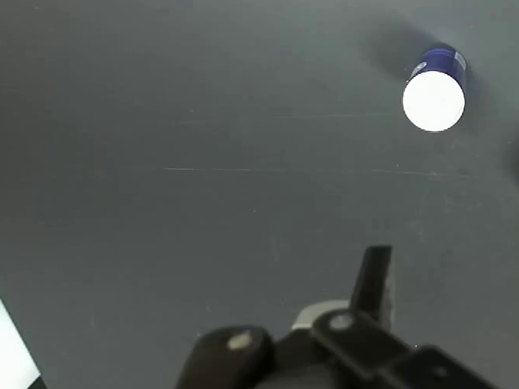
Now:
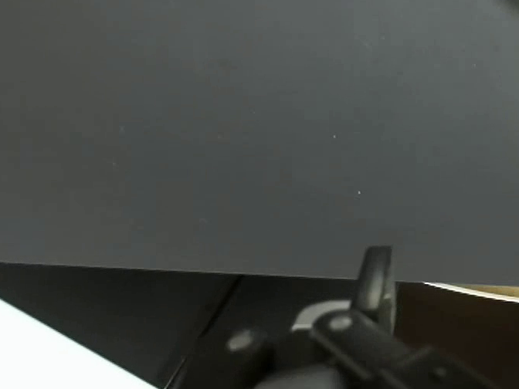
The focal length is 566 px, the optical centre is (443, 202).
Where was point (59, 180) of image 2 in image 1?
[149, 349]
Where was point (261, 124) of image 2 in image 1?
[329, 297]
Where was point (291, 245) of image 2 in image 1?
out of view
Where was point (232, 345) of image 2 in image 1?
on the gripper
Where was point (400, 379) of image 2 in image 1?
on the gripper
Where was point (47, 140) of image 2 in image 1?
[140, 319]
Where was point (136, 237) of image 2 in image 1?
out of view
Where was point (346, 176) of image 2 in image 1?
[403, 334]
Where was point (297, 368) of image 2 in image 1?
on the gripper
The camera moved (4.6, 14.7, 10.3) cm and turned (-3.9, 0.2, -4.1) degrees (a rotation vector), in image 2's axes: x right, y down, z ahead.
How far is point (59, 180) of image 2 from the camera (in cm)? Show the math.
Match in image 1: (149, 349)
Lens distortion: small
With the camera's turn undone = (149, 349) rotated by (3.9, -0.2, 4.1) degrees = (142, 288)
Disparity in y = 288 - 180 = 108 px
Pixels from centre = 288 - 202 = 86 px
Depth = (focal length × move down - pixels from centre × move ahead) / disparity = (566 × 14.7 - 86 × 10.3) / 108 = (8320.2 - 885.8) / 108 = 7434.4 / 108 = 68.8 cm
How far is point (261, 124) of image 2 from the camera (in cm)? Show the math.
Match in image 1: (329, 297)
Lens distortion: small
With the camera's turn undone = (329, 297) rotated by (3.9, -0.2, 4.1) degrees = (323, 249)
Disparity in y = 249 - 124 = 125 px
Pixels from centre = 249 - 202 = 47 px
Depth = (focal length × move down - pixels from centre × move ahead) / disparity = (566 × 14.7 - 47 × 10.3) / 125 = (8320.2 - 484.1) / 125 = 7836.1 / 125 = 62.7 cm
